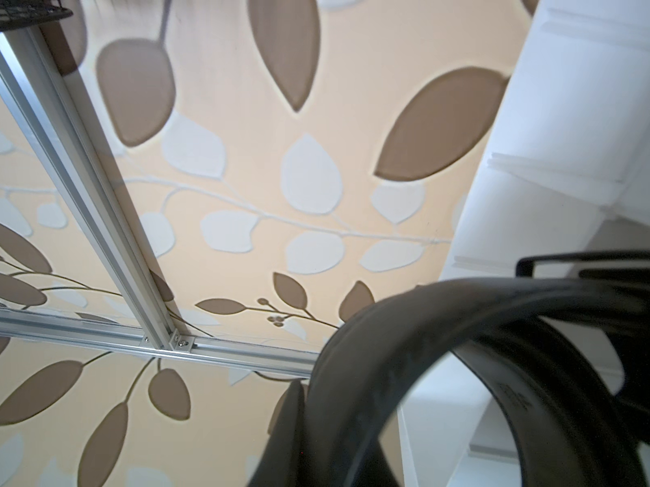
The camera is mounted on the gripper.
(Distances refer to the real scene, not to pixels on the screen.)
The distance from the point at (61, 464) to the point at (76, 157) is 16.8 inches.
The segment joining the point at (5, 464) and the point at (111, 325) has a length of 7.8 inches.
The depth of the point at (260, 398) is 19.1 inches.
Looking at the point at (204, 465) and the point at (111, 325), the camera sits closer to the point at (204, 465).
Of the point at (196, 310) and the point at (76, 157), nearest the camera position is the point at (76, 157).
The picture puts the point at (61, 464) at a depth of 15.2 inches.
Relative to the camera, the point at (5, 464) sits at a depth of 14.9 inches.
